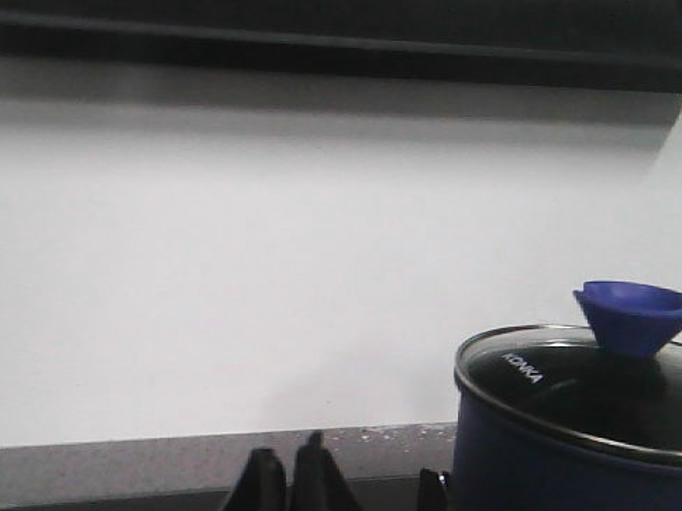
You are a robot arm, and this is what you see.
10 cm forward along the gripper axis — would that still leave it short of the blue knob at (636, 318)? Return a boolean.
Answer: true
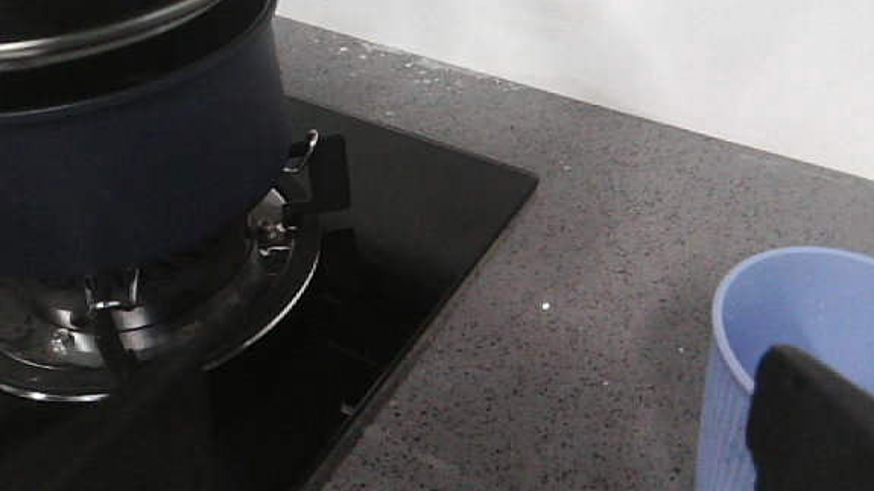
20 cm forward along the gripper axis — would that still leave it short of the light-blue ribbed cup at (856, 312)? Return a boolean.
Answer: false
